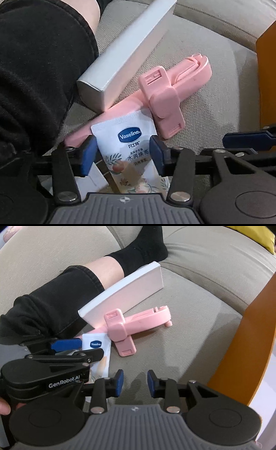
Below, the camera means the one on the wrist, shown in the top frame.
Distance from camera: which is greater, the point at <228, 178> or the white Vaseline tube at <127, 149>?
white Vaseline tube at <127, 149>
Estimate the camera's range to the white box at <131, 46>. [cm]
16.5
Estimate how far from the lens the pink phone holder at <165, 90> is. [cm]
16.8
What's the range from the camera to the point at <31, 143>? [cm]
11.2
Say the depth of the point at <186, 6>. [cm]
28.4
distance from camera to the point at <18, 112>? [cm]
9.8
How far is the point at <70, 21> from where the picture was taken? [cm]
15.3
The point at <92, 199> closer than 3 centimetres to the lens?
No.
